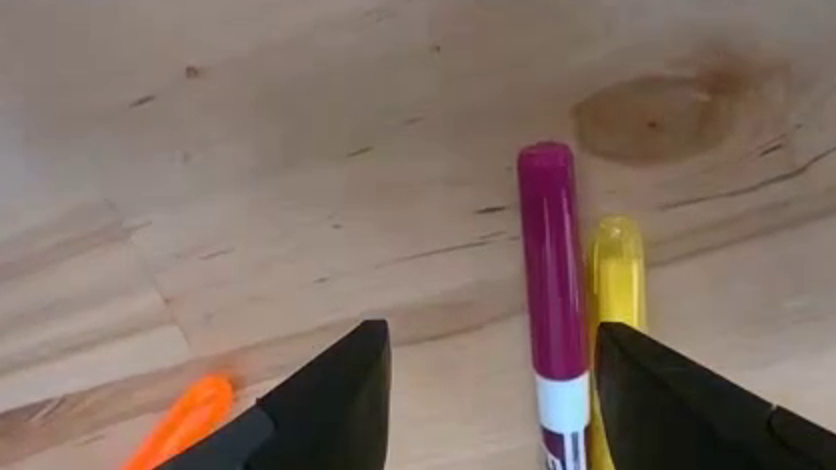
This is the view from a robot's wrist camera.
Input: If you read the photo like a line of Hebrew text, does the yellow marker near <615, 261> come after or before the middle?
Output: before
Input: Suppose the image is cut down the middle and the two halves trade places. Would the magenta marker near <549, 205> then sit in the right-hand half?
Output: no
Input: If the robot grabbed the yellow marker near <615, 261> when it meant to grab the orange marker near <197, 415>, did it err to the right or left?
Output: right
Input: If rows were numbered upward starting from the bottom edge, which of the orange marker near <197, 415> or the yellow marker near <615, 261> would be in a higher-numbered row?
Output: the yellow marker
Input: Would a gripper entering from the right border of the photo reach the magenta marker near <549, 205> sooner than one entering from the left border?
Output: yes
